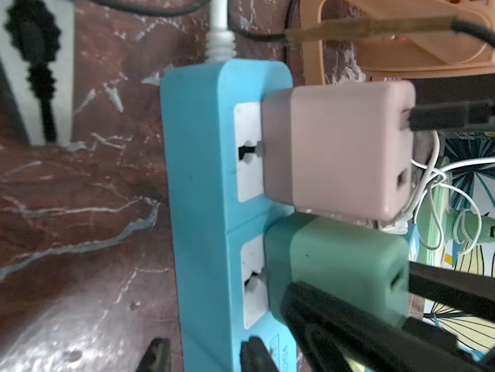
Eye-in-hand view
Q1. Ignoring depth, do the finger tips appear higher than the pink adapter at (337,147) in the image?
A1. no

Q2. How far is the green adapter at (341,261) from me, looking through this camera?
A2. 4.2 inches

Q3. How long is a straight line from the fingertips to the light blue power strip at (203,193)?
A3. 1.9 inches

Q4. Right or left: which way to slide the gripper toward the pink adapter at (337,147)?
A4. right

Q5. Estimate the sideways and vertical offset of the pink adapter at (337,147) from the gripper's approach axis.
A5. 1.7 inches to the right, 1.9 inches up

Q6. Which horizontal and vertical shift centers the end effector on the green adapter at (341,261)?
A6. 1.8 inches to the right, 0.5 inches up

